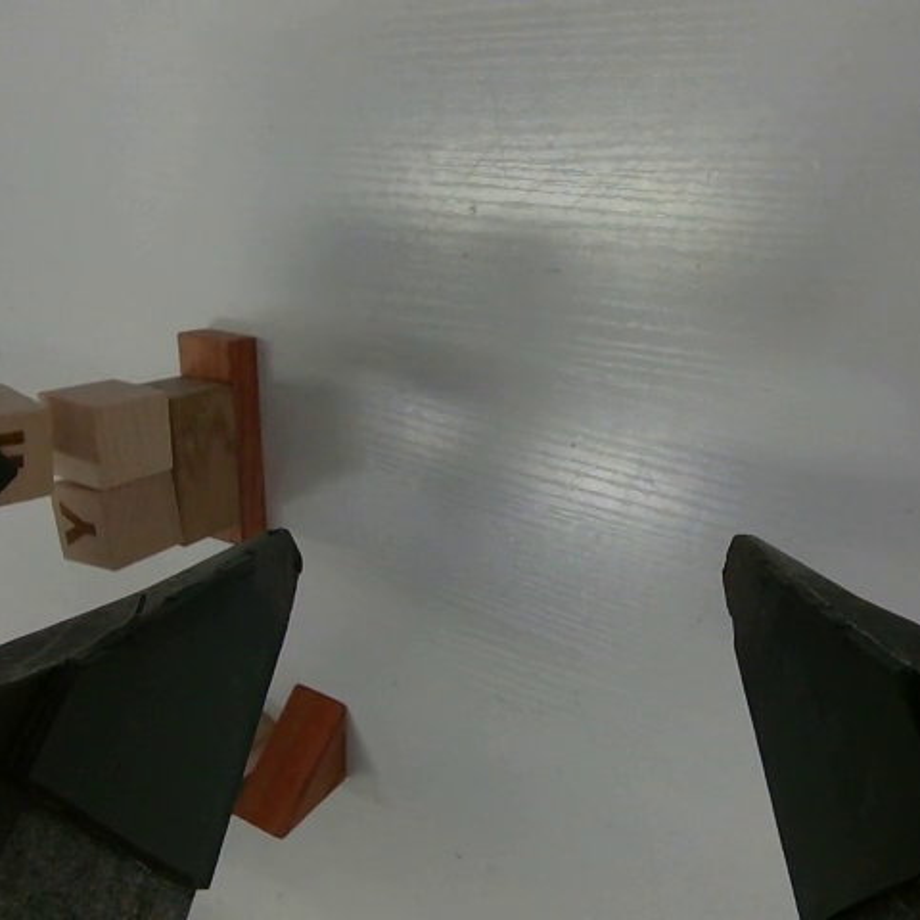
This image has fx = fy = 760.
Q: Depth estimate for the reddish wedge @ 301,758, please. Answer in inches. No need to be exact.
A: 13 in
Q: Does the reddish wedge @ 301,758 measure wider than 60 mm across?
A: Nope
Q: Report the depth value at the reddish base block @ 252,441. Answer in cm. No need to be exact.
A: 31 cm
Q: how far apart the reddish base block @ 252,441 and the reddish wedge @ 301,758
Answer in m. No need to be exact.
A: 0.14 m
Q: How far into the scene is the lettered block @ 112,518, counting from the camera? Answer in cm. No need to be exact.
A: 26 cm
